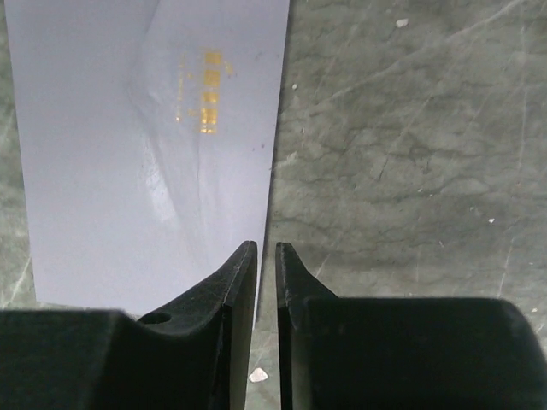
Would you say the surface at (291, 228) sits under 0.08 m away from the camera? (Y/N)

N.

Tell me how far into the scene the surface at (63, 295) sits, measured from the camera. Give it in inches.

7.4 in.

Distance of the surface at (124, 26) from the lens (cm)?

14.7 cm.

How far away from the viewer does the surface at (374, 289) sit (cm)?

18.1 cm.

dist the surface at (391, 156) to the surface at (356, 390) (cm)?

14.3 cm.

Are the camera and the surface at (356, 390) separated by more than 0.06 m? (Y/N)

N.

